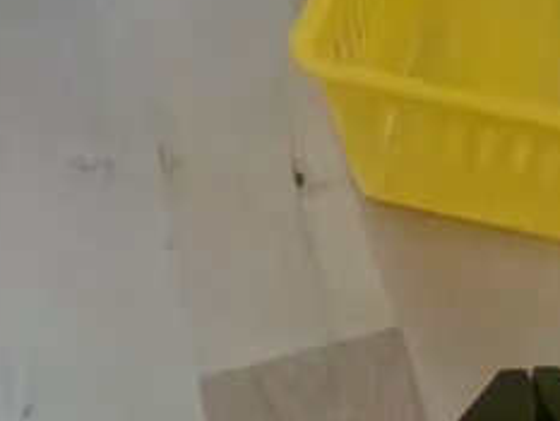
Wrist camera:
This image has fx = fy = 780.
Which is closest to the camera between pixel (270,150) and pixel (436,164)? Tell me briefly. That would be pixel (436,164).
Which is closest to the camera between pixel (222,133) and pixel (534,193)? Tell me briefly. Pixel (534,193) sits closer.
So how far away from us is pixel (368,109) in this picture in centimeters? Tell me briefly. Looks like 16.9 cm.
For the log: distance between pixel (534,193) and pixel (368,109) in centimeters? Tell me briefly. It's about 4.4 cm.
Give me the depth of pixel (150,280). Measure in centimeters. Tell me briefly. Estimated at 19.8 cm.
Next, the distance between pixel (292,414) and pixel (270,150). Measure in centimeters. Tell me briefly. Roughly 7.7 cm.
